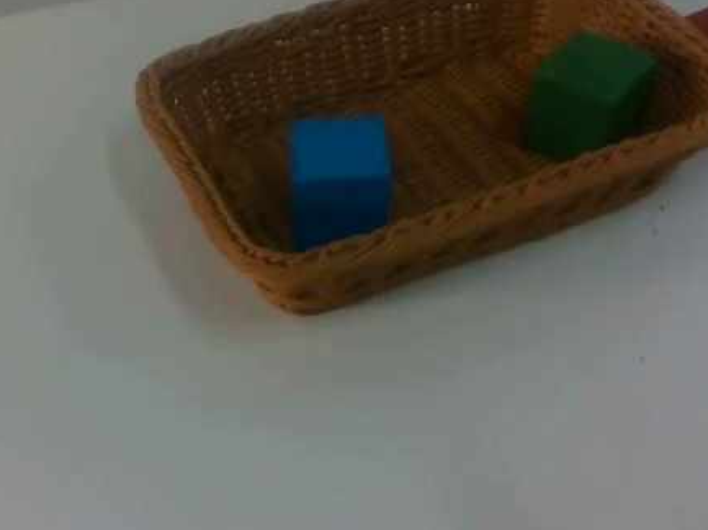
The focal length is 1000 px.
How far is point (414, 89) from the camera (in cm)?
62.0
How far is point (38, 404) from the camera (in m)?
0.50
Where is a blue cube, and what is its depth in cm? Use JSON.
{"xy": [340, 177], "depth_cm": 49.9}
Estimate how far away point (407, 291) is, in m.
0.53
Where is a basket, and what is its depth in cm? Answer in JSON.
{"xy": [331, 273], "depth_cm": 46.5}
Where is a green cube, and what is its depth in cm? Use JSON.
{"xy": [591, 92], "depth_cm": 52.3}
